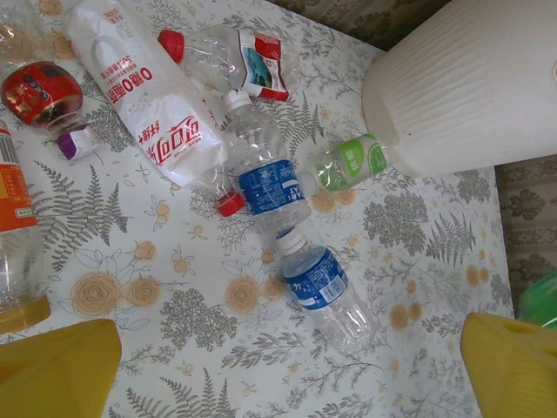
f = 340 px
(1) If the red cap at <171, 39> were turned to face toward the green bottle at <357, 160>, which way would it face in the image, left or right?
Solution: right
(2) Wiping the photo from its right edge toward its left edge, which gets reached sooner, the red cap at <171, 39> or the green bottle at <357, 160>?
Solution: the green bottle
